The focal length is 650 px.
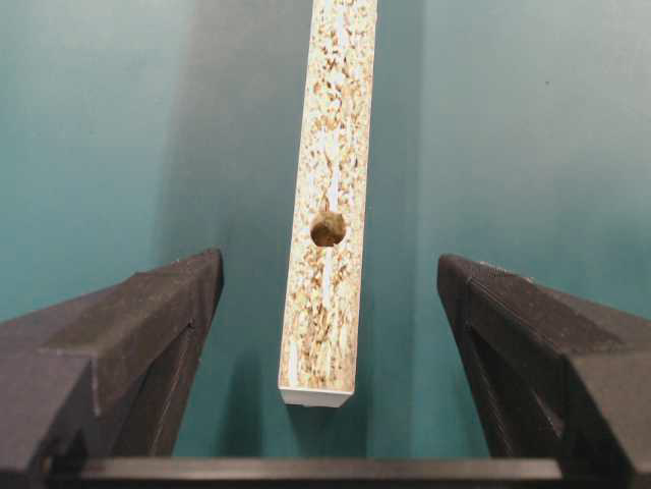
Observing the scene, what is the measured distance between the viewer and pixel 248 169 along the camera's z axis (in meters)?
0.193

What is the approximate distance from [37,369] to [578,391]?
7.7 centimetres

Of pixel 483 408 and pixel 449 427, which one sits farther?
pixel 449 427

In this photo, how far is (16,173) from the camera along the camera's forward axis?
0.621 feet

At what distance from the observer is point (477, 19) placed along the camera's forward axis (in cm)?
21.2

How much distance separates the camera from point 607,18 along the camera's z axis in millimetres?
215

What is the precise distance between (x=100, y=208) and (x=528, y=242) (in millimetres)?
126

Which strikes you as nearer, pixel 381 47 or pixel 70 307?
pixel 70 307

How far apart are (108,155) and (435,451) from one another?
126mm

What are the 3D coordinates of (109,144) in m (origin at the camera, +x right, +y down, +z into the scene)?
(-0.062, -0.029, 0.193)

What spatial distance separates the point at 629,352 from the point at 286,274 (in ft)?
0.347

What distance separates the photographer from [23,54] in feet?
0.657

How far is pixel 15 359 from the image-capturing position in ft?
0.298

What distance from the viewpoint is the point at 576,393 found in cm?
9.3

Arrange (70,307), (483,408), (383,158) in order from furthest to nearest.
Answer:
(383,158) > (483,408) > (70,307)

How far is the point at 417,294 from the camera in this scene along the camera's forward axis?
185 millimetres

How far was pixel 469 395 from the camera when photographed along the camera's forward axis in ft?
0.584

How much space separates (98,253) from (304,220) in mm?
76

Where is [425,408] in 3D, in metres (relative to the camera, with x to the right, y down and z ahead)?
(0.029, 0.045, 0.177)

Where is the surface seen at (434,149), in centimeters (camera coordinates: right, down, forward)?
(3.6, -2.8, 19.8)

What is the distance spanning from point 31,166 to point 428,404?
0.437ft

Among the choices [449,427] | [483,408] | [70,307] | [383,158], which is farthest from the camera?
[383,158]

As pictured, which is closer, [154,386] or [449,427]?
[154,386]
